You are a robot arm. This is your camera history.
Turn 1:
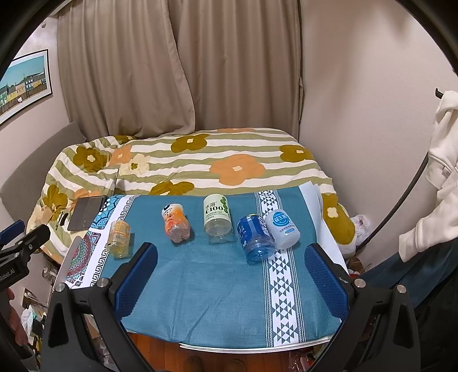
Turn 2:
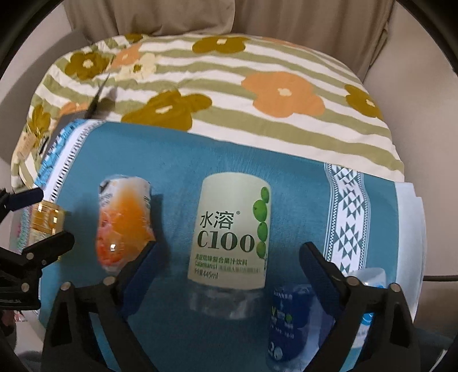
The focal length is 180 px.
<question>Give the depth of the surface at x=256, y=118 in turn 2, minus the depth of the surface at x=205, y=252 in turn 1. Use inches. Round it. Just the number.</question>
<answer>3</answer>
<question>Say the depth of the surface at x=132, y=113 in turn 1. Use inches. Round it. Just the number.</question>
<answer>52</answer>
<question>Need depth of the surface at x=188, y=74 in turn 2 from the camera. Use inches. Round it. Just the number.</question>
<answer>22</answer>
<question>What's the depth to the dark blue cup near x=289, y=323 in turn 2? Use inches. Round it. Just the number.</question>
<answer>4</answer>
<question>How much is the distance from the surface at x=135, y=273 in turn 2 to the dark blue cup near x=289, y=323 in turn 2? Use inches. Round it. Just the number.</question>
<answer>4</answer>
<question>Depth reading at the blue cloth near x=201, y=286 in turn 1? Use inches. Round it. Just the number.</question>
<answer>13</answer>
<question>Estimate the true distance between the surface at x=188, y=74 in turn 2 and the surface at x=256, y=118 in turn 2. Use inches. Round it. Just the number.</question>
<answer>14</answer>
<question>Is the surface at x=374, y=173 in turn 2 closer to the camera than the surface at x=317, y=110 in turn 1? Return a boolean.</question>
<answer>true</answer>
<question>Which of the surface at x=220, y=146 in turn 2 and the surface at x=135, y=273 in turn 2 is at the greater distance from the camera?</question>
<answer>surface at x=220, y=146 in turn 2</answer>
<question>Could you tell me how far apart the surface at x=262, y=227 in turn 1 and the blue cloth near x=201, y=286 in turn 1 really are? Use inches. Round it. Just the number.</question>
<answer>7</answer>
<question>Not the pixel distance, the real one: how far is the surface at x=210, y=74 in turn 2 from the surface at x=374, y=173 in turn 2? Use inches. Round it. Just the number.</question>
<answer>25</answer>
